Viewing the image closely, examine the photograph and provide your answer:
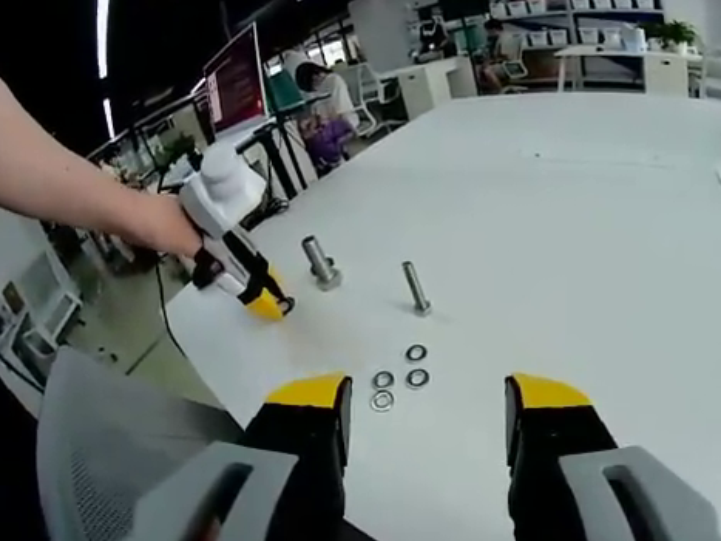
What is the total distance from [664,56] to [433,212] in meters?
2.763

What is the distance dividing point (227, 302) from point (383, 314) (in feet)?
0.878

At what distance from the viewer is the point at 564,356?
8.46 inches

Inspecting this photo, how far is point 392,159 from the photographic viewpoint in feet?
2.326

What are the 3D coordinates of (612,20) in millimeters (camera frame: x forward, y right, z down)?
(2463, 3357, -3453)

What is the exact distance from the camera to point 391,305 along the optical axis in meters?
0.343

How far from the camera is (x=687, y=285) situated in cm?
18.9

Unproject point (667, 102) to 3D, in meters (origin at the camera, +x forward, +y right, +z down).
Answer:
(0.504, 0.837, -0.453)

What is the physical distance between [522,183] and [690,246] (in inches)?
10.78

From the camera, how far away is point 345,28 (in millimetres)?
4993

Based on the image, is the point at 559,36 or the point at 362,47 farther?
the point at 362,47

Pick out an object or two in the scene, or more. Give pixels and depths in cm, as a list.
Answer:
- bolt (414,288): 30.0 cm
- stud (318,260): 38.8 cm
- washers (383,379): 27.3 cm

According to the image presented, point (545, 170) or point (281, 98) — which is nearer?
point (545, 170)

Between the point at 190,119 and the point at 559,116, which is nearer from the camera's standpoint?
the point at 559,116

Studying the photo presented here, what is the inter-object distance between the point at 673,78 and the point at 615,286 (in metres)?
2.784

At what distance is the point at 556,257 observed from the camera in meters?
0.298

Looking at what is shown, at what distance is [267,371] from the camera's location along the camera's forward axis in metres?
0.330

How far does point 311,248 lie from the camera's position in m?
0.379
